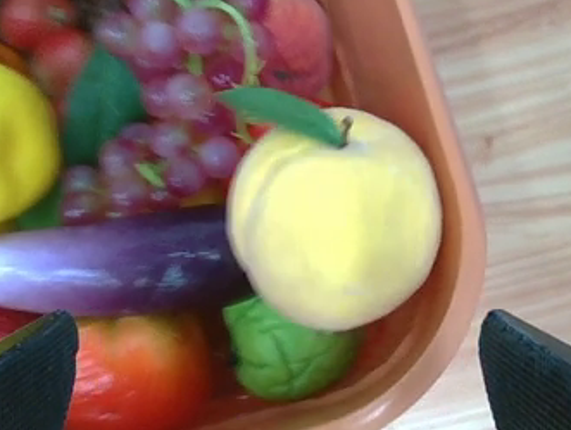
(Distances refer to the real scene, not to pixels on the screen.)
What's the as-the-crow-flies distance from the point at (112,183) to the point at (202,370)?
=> 92 mm
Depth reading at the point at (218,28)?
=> 264 mm
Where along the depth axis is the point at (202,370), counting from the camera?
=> 301 mm
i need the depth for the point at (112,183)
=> 292 mm
